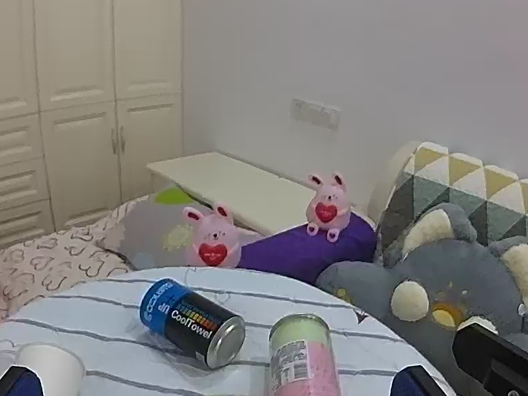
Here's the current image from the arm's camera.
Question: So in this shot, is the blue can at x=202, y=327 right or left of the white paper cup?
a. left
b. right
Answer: b

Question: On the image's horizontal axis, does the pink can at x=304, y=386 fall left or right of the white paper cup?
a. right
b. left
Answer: a

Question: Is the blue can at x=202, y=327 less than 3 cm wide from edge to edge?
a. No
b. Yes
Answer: a

